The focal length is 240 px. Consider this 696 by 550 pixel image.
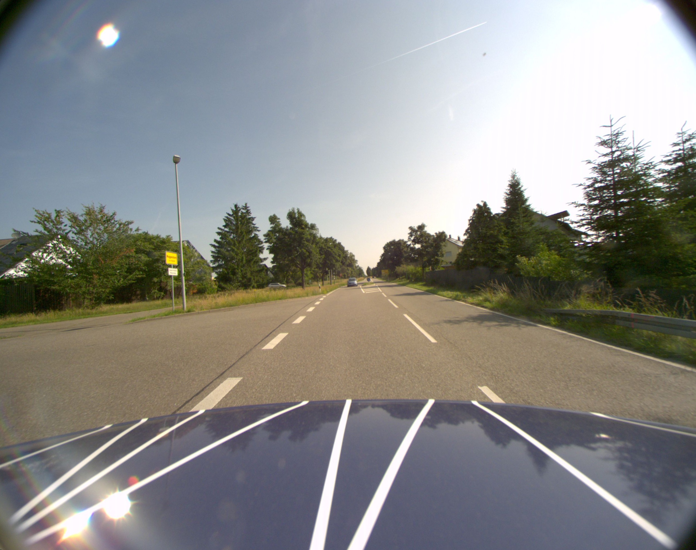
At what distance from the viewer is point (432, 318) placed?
8.73 metres

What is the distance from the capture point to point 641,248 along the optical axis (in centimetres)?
837

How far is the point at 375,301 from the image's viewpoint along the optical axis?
1447 cm

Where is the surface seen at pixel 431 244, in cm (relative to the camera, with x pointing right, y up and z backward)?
(1147, 464, -3406)

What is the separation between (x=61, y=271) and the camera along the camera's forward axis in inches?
696

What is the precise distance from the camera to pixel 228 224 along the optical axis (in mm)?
40187

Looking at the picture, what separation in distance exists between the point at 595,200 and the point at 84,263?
97.4 feet

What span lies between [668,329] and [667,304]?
4372 mm

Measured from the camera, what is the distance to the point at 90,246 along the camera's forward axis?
17423 millimetres

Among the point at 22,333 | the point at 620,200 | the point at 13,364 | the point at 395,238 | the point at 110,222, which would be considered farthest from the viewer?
the point at 395,238

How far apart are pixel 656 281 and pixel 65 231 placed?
29.2 metres

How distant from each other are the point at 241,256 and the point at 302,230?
17.4 meters

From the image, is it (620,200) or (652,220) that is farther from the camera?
(620,200)

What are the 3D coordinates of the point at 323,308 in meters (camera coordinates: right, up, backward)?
(-1.33, -1.62, -12.66)

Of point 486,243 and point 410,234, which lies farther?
point 410,234

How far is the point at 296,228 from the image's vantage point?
28.5m

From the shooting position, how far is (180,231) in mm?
13664

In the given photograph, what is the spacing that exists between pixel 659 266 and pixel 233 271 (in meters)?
41.2

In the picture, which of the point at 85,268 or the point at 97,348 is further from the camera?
the point at 85,268

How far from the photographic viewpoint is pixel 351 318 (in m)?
9.50

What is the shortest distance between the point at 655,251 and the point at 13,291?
122ft

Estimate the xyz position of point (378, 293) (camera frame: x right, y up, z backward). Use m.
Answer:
(2.44, -1.31, -20.41)

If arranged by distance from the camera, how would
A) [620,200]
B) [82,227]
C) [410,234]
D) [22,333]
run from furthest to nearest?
[410,234] → [82,227] → [22,333] → [620,200]
